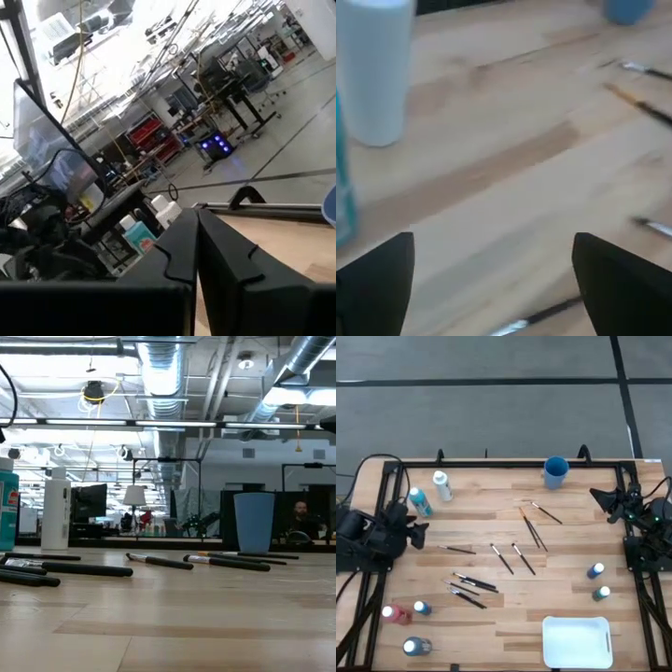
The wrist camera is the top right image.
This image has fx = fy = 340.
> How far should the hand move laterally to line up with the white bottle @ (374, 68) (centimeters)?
7.2 to the left
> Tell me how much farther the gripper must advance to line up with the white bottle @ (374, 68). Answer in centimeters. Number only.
13.4
